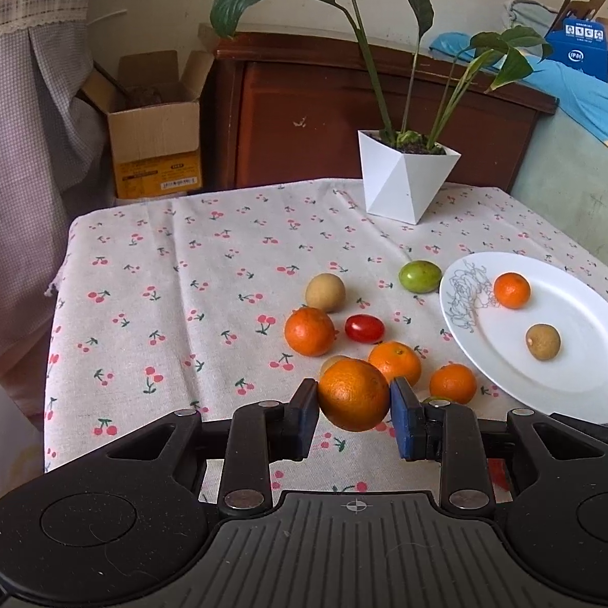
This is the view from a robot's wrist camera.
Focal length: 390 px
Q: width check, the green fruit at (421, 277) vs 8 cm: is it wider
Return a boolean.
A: false
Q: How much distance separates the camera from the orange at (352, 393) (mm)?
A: 138 mm
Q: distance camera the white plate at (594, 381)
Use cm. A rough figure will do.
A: 26 cm
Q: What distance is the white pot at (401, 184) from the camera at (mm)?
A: 380 mm
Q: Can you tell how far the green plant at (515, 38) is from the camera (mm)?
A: 318 mm
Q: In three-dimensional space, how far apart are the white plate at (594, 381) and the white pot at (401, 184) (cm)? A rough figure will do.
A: 26 cm
